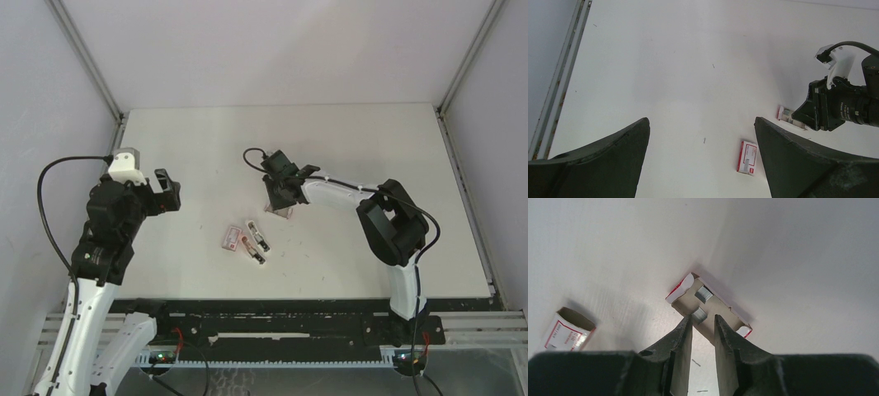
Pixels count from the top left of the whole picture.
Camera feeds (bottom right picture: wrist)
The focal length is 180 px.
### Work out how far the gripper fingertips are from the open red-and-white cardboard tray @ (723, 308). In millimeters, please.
28

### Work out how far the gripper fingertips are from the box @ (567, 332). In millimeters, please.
140

